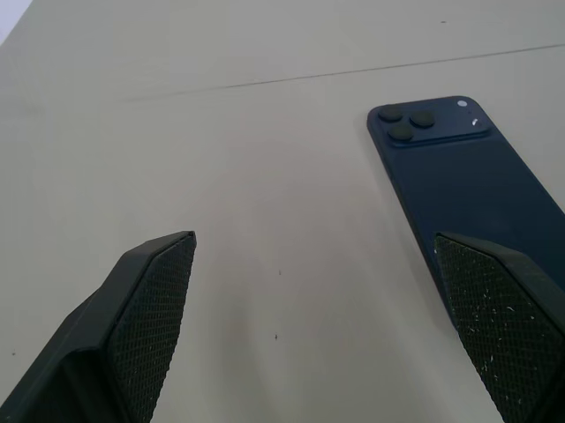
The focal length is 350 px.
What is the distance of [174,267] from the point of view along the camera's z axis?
0.278 ft

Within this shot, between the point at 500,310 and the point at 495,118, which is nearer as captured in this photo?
the point at 500,310

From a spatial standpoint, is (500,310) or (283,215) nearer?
(500,310)

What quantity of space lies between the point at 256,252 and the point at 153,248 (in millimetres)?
95

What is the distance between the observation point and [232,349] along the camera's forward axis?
0.142 metres

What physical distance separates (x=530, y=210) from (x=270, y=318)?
14.0 centimetres

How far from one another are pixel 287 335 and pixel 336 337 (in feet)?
0.068

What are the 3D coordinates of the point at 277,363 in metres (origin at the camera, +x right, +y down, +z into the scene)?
(-0.002, 0.061, 0.140)

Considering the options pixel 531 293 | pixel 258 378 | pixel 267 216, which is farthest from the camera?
pixel 267 216

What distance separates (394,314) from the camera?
5.89 inches

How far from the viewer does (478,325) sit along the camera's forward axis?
0.258 feet

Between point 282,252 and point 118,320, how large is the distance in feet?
0.378

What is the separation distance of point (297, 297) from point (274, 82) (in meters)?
0.173

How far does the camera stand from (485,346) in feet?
0.249

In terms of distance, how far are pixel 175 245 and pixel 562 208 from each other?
208 millimetres

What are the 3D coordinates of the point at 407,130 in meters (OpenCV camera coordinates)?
(0.074, -0.049, 0.207)

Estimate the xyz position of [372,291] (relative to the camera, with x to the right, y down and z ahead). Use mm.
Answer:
(41, 36, 158)

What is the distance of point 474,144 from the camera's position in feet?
0.661

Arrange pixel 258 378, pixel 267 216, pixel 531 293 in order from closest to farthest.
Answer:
pixel 531 293 < pixel 258 378 < pixel 267 216

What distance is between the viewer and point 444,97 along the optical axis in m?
0.247

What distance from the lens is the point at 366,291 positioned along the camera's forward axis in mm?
158

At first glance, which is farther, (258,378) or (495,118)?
(495,118)

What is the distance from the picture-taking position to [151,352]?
0.229 ft
